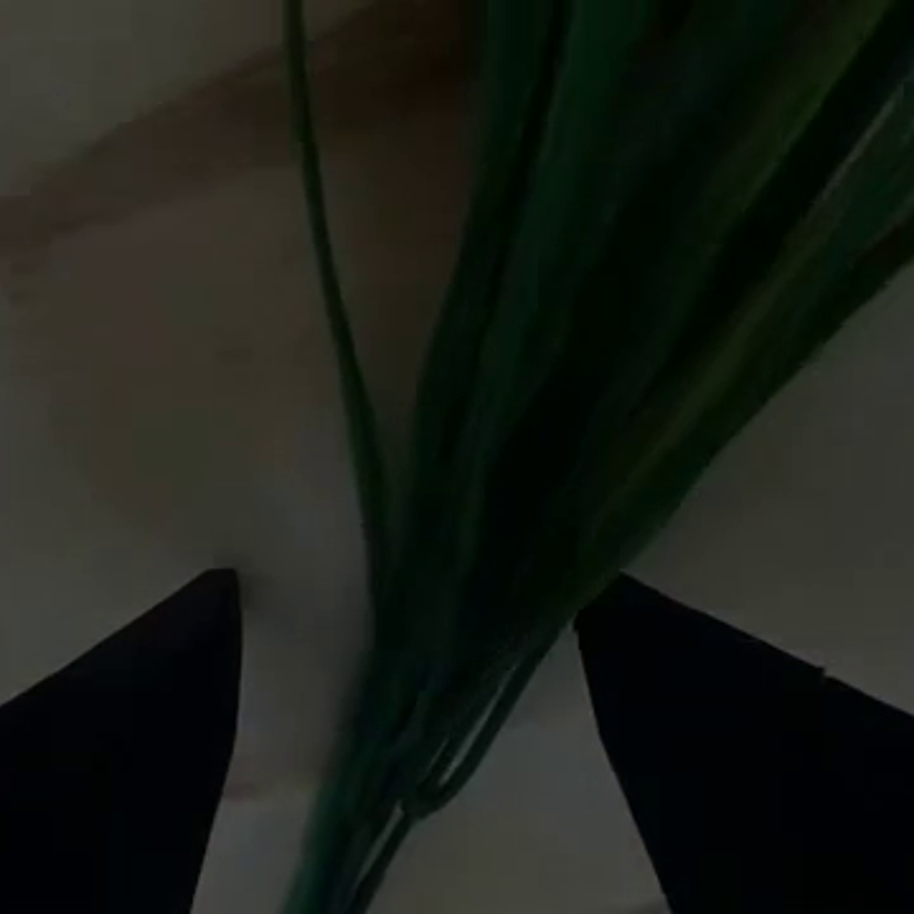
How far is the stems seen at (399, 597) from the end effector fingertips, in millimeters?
7 millimeters
